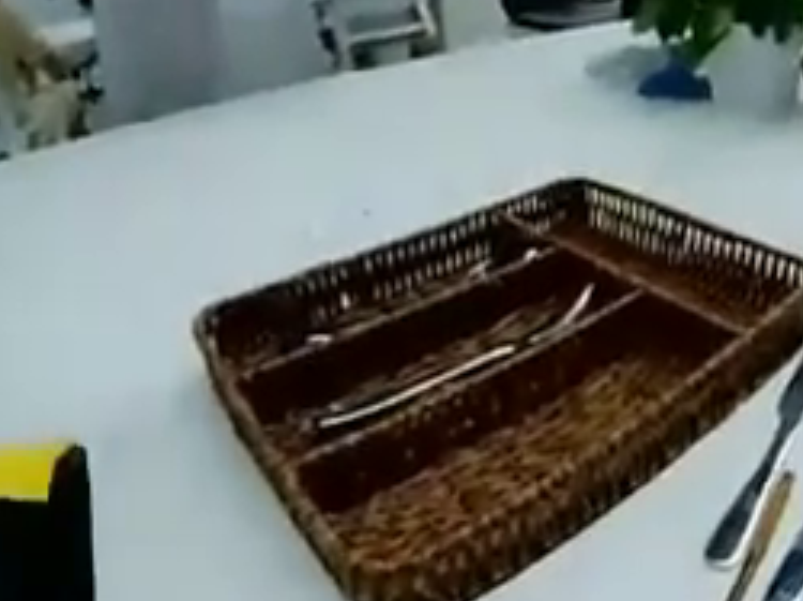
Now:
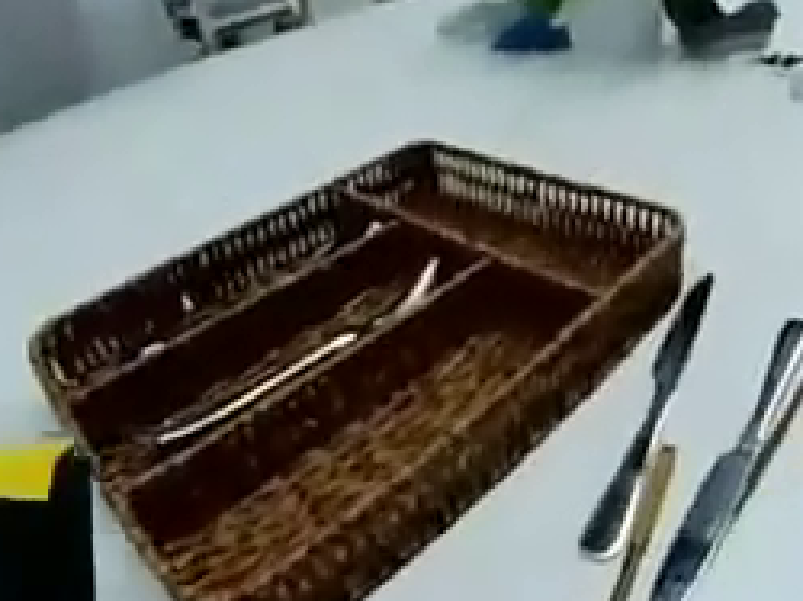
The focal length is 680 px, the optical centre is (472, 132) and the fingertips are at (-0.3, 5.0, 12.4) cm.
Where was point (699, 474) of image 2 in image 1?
out of view
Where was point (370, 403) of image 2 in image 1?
[522, 411]
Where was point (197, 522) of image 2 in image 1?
[351, 501]
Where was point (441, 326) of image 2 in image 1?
[590, 348]
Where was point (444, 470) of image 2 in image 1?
[595, 473]
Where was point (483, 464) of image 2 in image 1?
[625, 473]
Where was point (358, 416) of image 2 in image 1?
[510, 421]
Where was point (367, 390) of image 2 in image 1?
[521, 399]
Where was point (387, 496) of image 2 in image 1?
[548, 490]
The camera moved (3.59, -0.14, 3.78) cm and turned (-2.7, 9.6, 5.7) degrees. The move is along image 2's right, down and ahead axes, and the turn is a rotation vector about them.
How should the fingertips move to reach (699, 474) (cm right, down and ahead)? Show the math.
In image 1: out of view, so can't triangulate
Estimated depth ≈ 28.3 cm
Right of the camera ≈ 10.9 cm
Down from the camera ≈ 16.3 cm
From the fingertips = (right, down, depth) − fingertips = (10.9, 16.3, 28.3) − (-0.3, 5.0, 12.4) = (11.2, 11.3, 15.9) cm
Would the fingertips close on that exact spot? no
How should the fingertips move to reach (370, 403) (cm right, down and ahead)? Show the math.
In image 1: (522, 411)
Lens distortion: too large to triangulate
Estimated depth ≈ 34.4 cm
Right of the camera ≈ -5.5 cm
Down from the camera ≈ 14.6 cm
From the fingertips = (right, down, depth) − fingertips = (-5.5, 14.6, 34.4) − (-0.3, 5.0, 12.4) = (-5.2, 9.6, 22.0) cm
Would the fingertips close on that exact spot? no
